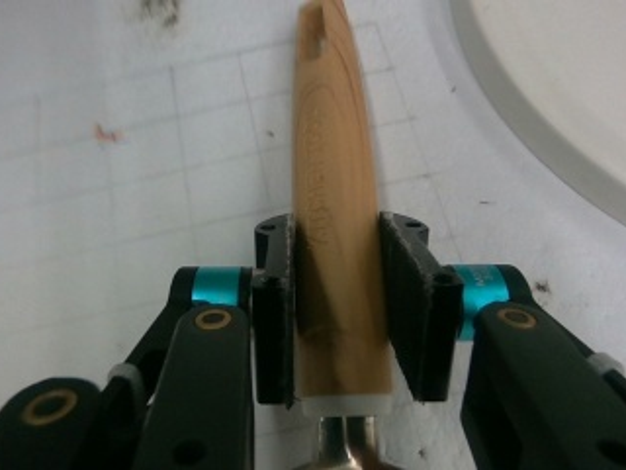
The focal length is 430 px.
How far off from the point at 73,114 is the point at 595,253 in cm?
16.4

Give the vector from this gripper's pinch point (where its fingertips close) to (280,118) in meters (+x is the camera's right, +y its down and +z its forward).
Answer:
(-0.014, -0.043, 0.022)

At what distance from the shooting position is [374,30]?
14.5 centimetres

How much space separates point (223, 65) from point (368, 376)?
0.11 m

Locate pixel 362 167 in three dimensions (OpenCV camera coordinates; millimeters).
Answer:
(11, -15, 95)

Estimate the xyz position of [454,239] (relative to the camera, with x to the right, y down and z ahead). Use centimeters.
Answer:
(3.9, 0.1, 11.9)

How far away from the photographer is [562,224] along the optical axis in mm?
119

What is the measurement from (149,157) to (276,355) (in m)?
0.09

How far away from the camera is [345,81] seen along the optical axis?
0.10 m

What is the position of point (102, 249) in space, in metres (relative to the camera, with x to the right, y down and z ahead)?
(-0.062, 0.004, 0.122)

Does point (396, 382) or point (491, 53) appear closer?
point (396, 382)

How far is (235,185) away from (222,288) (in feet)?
0.20

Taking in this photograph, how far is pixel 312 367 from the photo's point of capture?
0.267ft

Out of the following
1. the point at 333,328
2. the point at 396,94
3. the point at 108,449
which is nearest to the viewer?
the point at 108,449

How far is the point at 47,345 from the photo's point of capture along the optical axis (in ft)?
0.37

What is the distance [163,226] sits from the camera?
12.4 cm

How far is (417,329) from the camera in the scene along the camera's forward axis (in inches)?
2.84

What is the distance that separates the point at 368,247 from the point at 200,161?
0.07 m

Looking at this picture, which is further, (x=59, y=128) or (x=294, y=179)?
(x=59, y=128)

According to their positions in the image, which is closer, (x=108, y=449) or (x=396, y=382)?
(x=108, y=449)

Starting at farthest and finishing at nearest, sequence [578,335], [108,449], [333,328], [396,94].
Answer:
[396,94]
[578,335]
[333,328]
[108,449]

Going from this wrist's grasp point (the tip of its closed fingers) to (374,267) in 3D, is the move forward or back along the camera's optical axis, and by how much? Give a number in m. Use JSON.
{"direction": "back", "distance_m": 0.025}

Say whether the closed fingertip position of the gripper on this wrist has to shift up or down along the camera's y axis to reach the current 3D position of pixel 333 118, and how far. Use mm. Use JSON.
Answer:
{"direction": "up", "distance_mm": 33}

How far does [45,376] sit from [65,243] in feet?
0.12

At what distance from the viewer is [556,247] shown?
11.7 cm

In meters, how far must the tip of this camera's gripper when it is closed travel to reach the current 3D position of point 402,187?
0.03

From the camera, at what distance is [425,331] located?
2.76 inches
